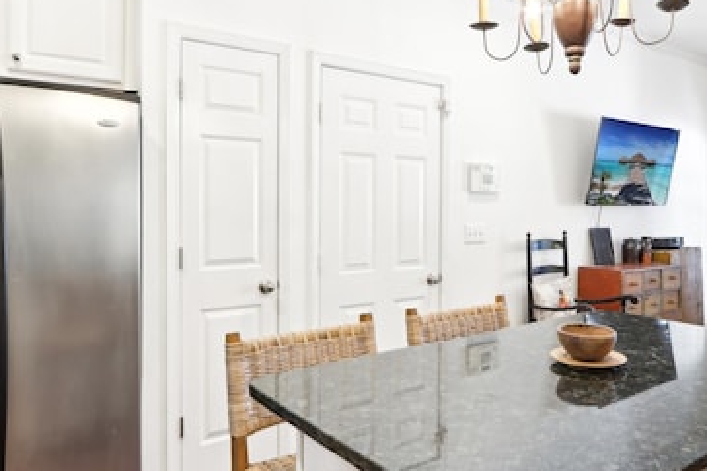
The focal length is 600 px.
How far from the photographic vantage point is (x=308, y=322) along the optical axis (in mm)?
3173

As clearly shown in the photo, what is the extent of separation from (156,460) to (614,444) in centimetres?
226

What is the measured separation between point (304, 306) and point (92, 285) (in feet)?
3.36

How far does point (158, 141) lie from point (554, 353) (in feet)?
6.27

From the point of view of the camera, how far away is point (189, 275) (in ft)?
9.37

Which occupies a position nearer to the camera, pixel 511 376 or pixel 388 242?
pixel 511 376

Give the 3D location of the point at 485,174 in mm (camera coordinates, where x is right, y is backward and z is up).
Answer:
(865, -3798, 399)

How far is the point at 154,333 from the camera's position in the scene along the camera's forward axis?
279 centimetres

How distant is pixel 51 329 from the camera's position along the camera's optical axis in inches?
95.1

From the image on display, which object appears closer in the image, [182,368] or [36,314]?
[36,314]

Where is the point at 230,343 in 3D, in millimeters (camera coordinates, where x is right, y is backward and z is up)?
(-327, -1747, -294)

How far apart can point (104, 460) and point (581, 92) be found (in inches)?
150

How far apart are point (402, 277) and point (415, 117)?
934 millimetres

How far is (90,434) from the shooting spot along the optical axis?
2.51 m

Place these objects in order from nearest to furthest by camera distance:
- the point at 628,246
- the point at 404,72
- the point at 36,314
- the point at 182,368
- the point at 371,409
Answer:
the point at 371,409, the point at 36,314, the point at 182,368, the point at 404,72, the point at 628,246

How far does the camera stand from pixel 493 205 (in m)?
3.89

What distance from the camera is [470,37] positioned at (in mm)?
3701

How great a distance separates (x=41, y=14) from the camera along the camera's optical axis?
2563 mm

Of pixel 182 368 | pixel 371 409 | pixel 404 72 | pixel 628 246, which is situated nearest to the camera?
pixel 371 409

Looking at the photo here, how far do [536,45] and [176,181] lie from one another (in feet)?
5.51

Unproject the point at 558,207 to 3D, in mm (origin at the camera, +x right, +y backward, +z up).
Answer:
(1511, -4269, 209)

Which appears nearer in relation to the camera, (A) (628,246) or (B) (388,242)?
(B) (388,242)

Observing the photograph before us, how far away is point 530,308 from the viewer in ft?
13.1
